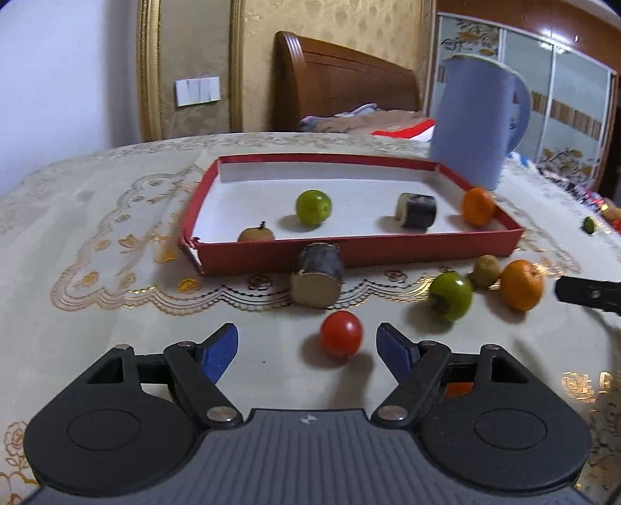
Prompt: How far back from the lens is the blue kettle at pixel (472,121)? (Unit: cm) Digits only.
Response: 38.9

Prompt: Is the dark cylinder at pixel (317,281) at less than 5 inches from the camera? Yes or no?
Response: No.

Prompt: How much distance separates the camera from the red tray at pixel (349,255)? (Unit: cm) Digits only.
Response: 21.7

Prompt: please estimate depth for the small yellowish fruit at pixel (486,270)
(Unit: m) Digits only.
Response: 0.212

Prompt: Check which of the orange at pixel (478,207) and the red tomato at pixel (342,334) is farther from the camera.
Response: orange

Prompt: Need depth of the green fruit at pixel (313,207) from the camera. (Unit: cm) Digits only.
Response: 26.2

